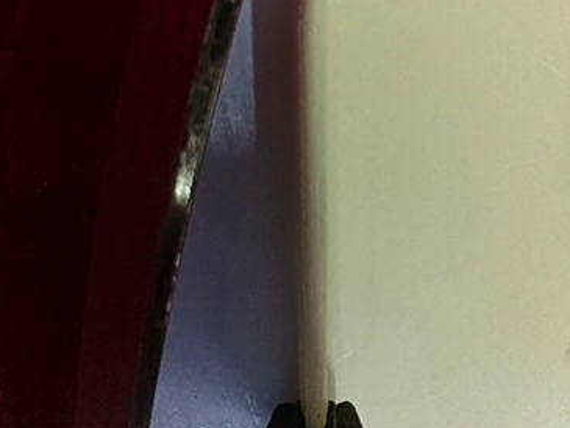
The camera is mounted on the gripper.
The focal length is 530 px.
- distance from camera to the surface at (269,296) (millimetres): 90
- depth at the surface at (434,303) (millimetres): 102
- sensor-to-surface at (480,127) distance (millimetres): 90
